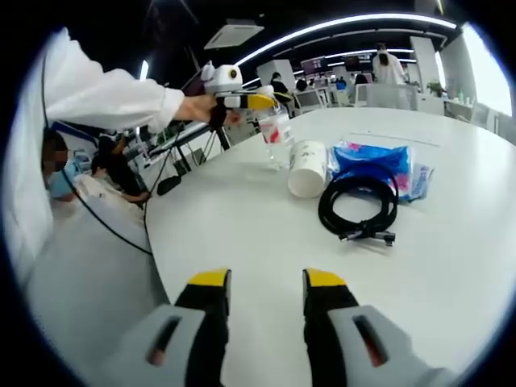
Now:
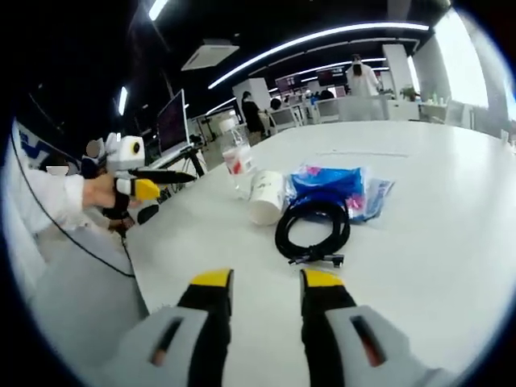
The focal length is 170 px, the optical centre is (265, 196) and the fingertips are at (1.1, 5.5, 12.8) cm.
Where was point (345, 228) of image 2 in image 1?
[394, 206]
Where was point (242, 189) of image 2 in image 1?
[277, 159]
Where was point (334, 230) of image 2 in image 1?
[383, 208]
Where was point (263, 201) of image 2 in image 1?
[307, 170]
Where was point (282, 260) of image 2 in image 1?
[329, 236]
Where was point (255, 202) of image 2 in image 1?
[298, 171]
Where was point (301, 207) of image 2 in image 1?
[344, 182]
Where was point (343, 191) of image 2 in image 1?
[389, 169]
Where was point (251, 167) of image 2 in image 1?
[289, 137]
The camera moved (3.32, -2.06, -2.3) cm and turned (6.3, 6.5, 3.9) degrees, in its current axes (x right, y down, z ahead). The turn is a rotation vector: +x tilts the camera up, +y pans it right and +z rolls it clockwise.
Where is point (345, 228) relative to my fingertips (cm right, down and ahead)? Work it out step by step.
In image 1: (394, 206)
Lens distortion: too large to triangulate
Depth by eye ≈ 19.0 cm
Right of the camera ≈ 9.9 cm
Down from the camera ≈ 4.0 cm
From the fingertips = (right, down, depth) − fingertips = (9.9, 4.0, 19.0) − (1.1, 5.5, 12.8) = (8.8, -1.5, 6.2) cm
Between the fingers? no
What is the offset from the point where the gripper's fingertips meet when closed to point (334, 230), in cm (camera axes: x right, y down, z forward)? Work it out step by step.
In image 1: (383, 208)
Lens distortion: too large to triangulate
Depth by eye ≈ 19.5 cm
Right of the camera ≈ 8.7 cm
Down from the camera ≈ 4.3 cm
From the fingertips = (right, down, depth) − fingertips = (8.7, 4.3, 19.5) − (1.1, 5.5, 12.8) = (7.6, -1.2, 6.7) cm
Between the fingers? no
